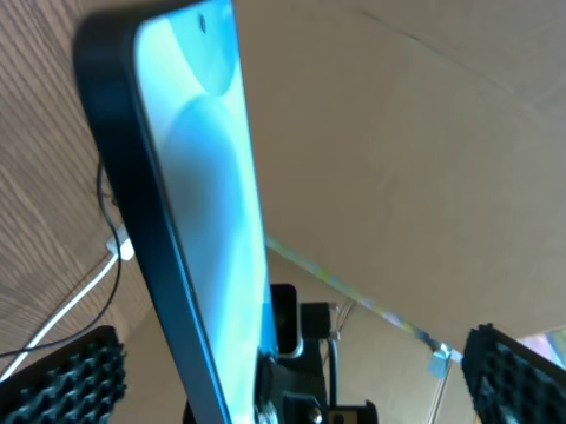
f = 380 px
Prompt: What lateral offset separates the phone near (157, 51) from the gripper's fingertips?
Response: 0.017 metres left

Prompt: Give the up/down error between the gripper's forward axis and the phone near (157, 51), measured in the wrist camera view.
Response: 0.069 metres up

